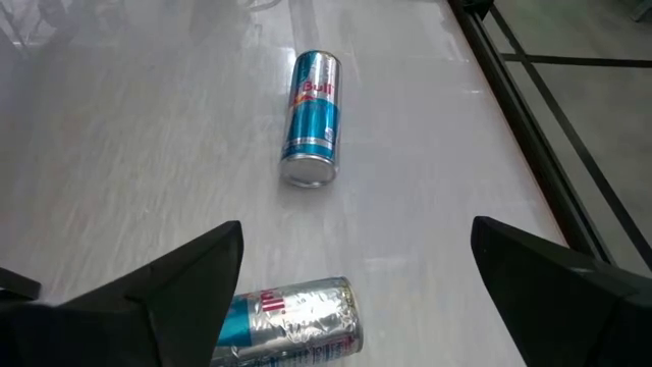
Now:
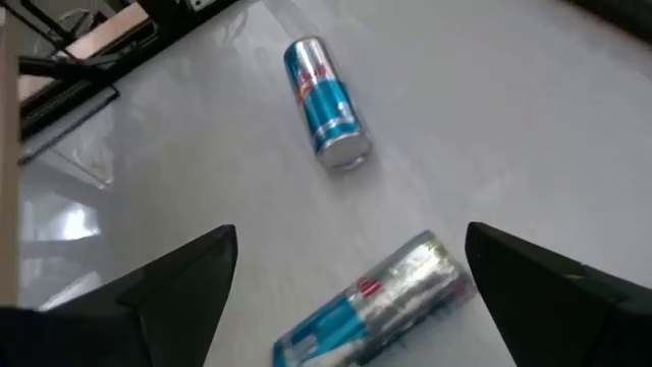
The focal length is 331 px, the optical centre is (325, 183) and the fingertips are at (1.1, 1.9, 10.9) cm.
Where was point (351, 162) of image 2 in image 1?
[308, 182]
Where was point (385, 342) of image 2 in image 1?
[260, 359]
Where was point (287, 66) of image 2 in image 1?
[297, 67]
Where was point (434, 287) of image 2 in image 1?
[328, 330]
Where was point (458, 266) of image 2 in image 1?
[357, 321]
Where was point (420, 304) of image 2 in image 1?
[309, 339]
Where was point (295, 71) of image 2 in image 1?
[303, 76]
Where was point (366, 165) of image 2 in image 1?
[319, 192]
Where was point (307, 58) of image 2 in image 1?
[318, 71]
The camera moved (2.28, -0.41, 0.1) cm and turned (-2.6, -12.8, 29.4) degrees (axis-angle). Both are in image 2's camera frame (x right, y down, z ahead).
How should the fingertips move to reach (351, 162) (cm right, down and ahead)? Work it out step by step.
Match in image 1: (308, 182)
Lens distortion: small
With the camera's turn undone = (308, 182) rotated by (2.6, 12.8, -29.4) degrees = (377, 157)
Parallax in x = 377 - 351 = 26 px
Pixels from centre = 377 - 325 = 52 px
Depth = (focal length * move right - pixels from centre * move ahead) / parallax = (331 * 2.28 - 52 * 0.1) / 26 = (754.68 - 5.2) / 26 = 749.48 / 26 = 28.8 cm
Right of the camera = (x - centre x) * depth / focal length = (351 - 325) * 28.8 / 331 = 2.3 cm
Down from the camera = (y - centre y) * depth / focal length = (162 - 183) * 28.8 / 331 = -1.8 cm
From the fingertips = (right, down, depth) - fingertips = (2.3, -1.8, 28.8) - (1.1, 1.9, 10.9) = (1.2, -3.7, 17.9) cm
Between the fingers? no
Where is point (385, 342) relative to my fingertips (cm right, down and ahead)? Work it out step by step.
Match in image 1: (260, 359)
Lens distortion: small
With the camera's turn undone = (260, 359) rotated by (2.6, 12.8, -29.4) degrees = (422, 333)
Parallax in x = 422 - 385 = 37 px
Pixels from centre = 422 - 325 = 97 px
Depth = (focal length * move right - pixels from centre * move ahead) / parallax = (331 * 2.28 - 97 * 0.1) / 37 = (754.68 - 9.7) / 37 = 744.98 / 37 = 20.1 cm
Right of the camera = (x - centre x) * depth / focal length = (385 - 325) * 20.1 / 331 = 3.6 cm
Down from the camera = (y - centre y) * depth / focal length = (342 - 183) * 20.1 / 331 = 9.7 cm
From the fingertips = (right, down, depth) - fingertips = (3.6, 9.7, 20.1) - (1.1, 1.9, 10.9) = (2.5, 7.8, 9.2) cm
Between the fingers? no
